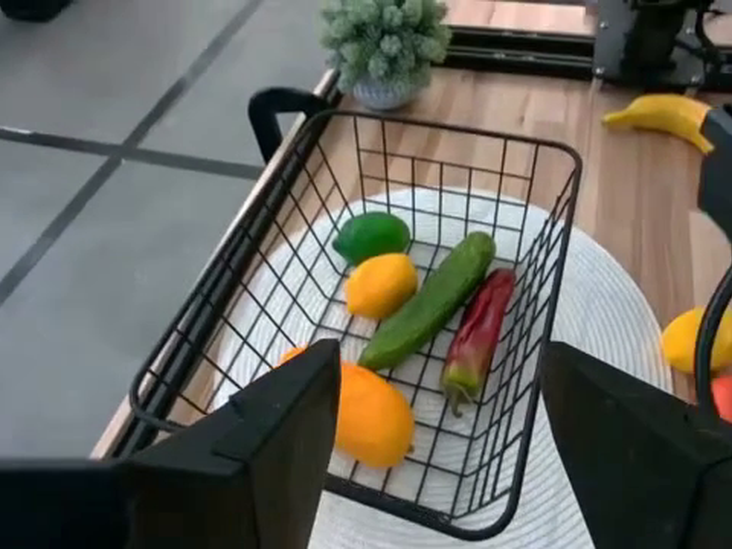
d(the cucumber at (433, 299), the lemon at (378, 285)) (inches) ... 1.8
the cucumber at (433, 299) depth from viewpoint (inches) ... 15.7
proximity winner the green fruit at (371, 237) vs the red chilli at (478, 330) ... red chilli
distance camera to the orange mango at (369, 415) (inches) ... 13.2
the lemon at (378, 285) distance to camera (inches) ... 16.0
